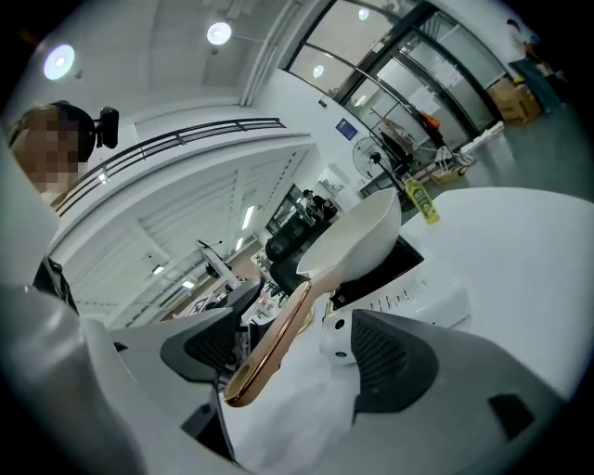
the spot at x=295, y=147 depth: 2.72 m
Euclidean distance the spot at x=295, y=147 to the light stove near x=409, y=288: 3.28 m
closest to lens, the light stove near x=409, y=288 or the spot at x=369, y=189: the light stove near x=409, y=288
